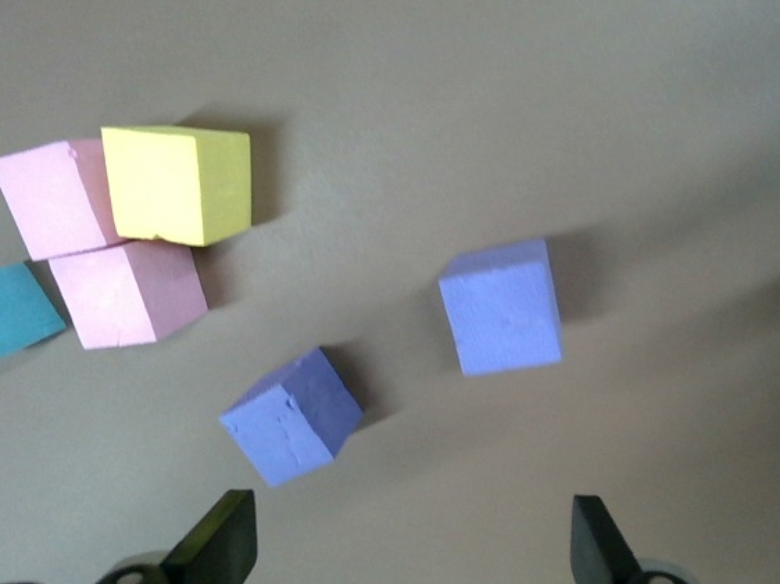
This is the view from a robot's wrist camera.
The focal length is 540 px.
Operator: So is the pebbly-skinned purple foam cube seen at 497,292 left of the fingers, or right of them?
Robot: Right
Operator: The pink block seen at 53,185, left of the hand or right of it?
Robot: Left
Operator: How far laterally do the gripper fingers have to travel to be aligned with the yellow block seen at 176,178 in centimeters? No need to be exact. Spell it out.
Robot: Fifteen centimetres left
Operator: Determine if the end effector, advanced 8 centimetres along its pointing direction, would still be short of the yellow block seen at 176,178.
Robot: Yep
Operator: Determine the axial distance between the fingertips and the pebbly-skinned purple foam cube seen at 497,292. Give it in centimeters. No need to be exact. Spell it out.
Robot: Fourteen centimetres
